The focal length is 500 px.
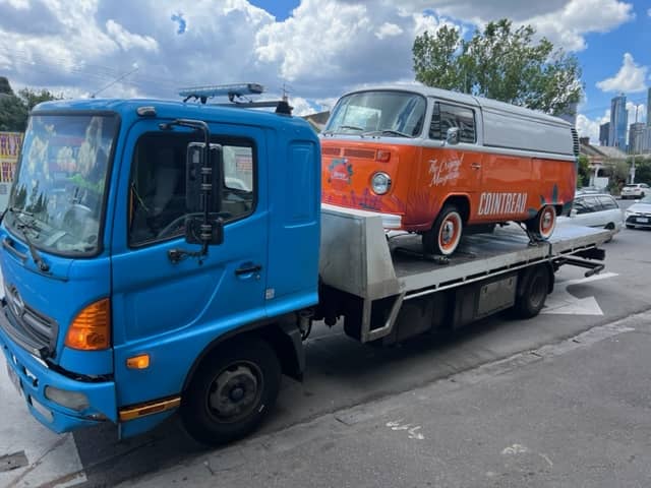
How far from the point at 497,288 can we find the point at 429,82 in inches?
820

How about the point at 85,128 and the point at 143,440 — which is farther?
the point at 143,440

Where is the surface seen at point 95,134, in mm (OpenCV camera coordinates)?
(-1423, -676, 3109)

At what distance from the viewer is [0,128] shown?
27625mm

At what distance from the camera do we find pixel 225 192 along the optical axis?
3.54 m

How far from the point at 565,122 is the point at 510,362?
4.30 m

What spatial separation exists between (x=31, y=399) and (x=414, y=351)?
4136mm

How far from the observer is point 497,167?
6.69 meters

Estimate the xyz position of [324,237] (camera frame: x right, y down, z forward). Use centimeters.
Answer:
(0, -6, 489)

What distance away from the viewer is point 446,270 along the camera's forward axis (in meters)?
5.66

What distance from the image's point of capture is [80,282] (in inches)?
115

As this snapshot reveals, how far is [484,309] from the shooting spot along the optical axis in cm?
659

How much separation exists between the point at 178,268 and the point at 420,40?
25412 millimetres

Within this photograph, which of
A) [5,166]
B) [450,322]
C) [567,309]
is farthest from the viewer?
[5,166]

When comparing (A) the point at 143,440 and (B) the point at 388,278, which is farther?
(B) the point at 388,278

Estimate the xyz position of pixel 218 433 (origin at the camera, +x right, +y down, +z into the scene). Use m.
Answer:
(-0.82, 1.45, 3.84)

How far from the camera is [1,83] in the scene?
37750 mm

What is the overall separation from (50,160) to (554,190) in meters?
7.20

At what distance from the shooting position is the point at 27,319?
3402 mm

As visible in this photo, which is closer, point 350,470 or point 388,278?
point 350,470

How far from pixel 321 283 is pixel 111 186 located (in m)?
2.42

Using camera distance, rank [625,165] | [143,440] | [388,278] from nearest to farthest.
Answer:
[143,440]
[388,278]
[625,165]

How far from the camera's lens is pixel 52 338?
3.11m
